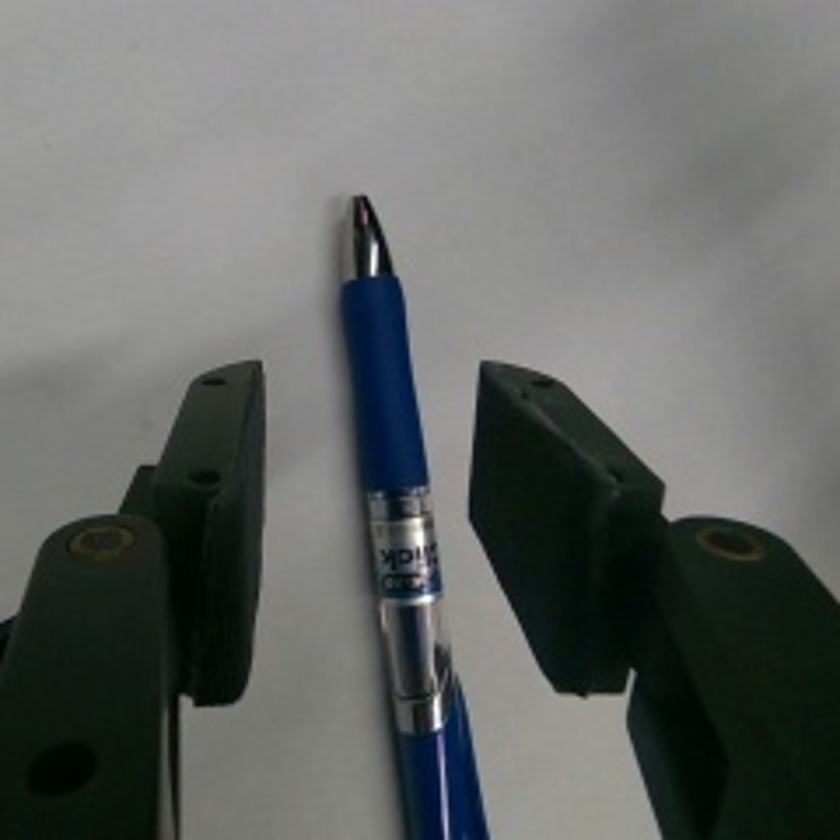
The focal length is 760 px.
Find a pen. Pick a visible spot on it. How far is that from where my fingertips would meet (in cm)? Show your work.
Where the fingertips would meet: pixel (386, 433), depth ≈ 11.2 cm
Pen: pixel (435, 743), depth ≈ 13.6 cm
Forward = object depth - fingertip depth = 13.6 - 11.2 = 2.4 cm
Right of the fingertips ≈ 1.1 cm
Down from the fingertips ≈ 5.6 cm
Distance = sqrt(forward^2 + right^2 + down^2) = sqrt(2.4^2 + 1.1^2 + 5.6^2) = 6.2 cm
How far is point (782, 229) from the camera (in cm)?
21.4
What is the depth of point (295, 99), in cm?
14.5
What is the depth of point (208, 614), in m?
0.07
